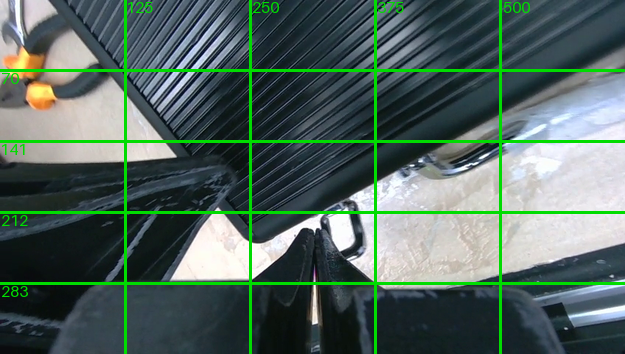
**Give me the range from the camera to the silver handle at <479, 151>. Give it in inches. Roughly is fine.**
7 inches from the camera.

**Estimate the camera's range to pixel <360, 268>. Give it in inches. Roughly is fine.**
About 10 inches.

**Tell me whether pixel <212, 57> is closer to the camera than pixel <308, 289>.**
No

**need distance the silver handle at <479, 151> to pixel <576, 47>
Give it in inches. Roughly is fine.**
My estimate is 3 inches.

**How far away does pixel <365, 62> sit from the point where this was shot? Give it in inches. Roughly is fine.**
Maybe 5 inches.

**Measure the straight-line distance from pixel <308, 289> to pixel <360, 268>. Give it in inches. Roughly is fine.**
I get 7 inches.

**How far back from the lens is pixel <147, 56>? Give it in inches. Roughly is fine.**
Looks like 6 inches.

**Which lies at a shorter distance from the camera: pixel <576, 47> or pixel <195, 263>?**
Pixel <576, 47>, it seems.

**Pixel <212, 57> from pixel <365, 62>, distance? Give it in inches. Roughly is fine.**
Estimated: 3 inches.

